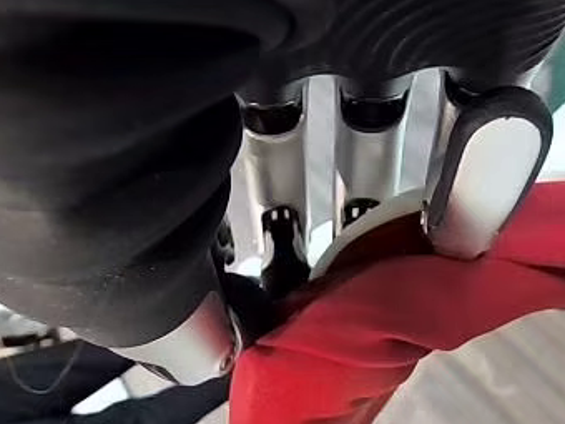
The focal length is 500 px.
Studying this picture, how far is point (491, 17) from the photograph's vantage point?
2.73 inches

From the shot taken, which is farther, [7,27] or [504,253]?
[504,253]

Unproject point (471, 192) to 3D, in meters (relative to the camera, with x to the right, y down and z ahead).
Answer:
(0.037, -0.004, 0.097)

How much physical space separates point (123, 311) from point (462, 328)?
78mm

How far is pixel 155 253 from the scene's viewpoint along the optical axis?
0.07 m

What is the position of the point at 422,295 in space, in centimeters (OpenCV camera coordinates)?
(3.2, 1.9, 11.2)

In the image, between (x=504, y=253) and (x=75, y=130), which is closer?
(x=75, y=130)

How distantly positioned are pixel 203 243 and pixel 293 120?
0.04m

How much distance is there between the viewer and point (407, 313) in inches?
4.35

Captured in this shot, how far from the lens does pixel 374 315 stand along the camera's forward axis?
10.9cm

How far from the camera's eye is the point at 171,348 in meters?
0.10

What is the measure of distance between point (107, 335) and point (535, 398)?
2.792 feet

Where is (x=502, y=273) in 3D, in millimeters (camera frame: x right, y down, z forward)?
(54, 15, 119)

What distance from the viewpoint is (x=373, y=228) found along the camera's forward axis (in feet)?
0.39

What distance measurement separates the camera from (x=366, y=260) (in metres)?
0.12

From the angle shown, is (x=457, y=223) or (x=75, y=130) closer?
(x=75, y=130)

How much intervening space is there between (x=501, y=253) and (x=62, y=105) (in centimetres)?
10.8

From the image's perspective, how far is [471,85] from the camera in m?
0.08

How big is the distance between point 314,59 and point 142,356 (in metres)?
0.06

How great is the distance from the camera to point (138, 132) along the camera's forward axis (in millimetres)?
50

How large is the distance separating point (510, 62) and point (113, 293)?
0.07 meters
